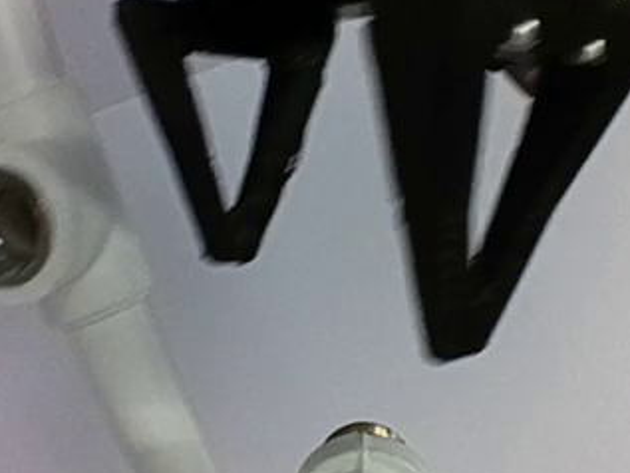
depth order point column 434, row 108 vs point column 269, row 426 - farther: point column 269, row 426
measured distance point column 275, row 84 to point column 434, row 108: 0.105 m
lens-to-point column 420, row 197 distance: 0.114 m
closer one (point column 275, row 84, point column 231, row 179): point column 275, row 84
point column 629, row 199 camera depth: 0.692 m
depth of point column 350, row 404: 0.659 m
